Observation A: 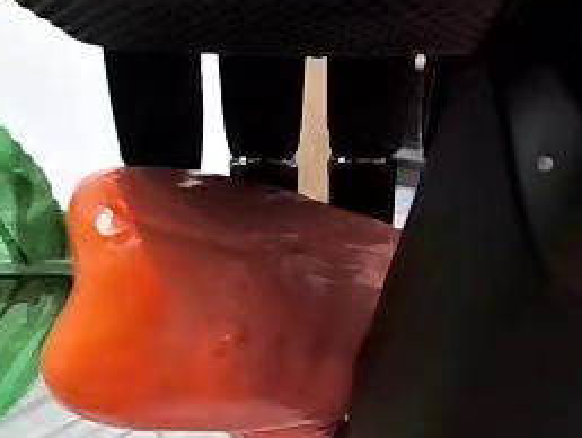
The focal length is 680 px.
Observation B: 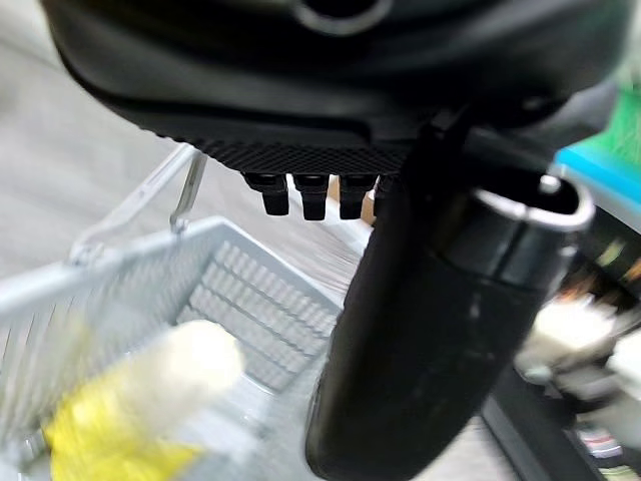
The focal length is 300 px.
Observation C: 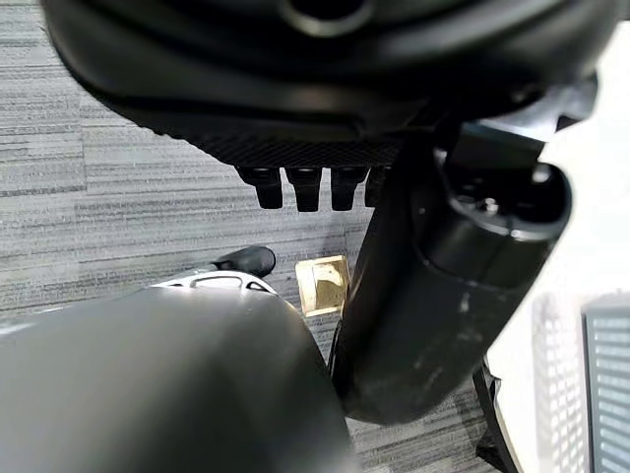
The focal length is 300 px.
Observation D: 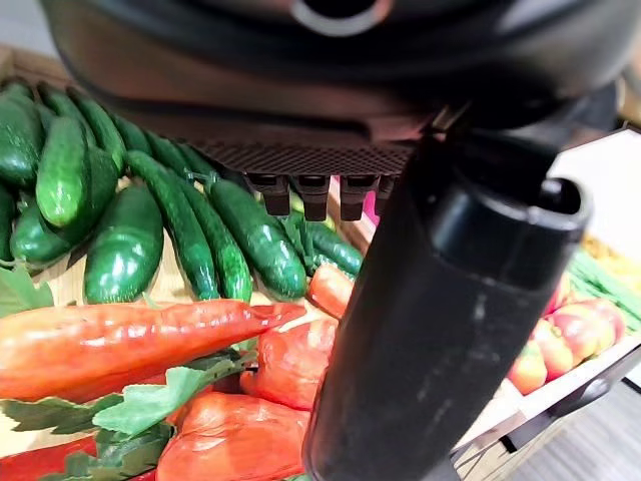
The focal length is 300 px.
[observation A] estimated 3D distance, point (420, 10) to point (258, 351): 0.05 metres
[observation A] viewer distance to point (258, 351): 0.09 metres
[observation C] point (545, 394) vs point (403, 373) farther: point (545, 394)
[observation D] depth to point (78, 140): 0.28 metres
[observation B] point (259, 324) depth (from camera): 0.40 metres
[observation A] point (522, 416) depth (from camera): 0.07 metres
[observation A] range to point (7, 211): 0.10 metres
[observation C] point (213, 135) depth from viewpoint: 0.07 metres
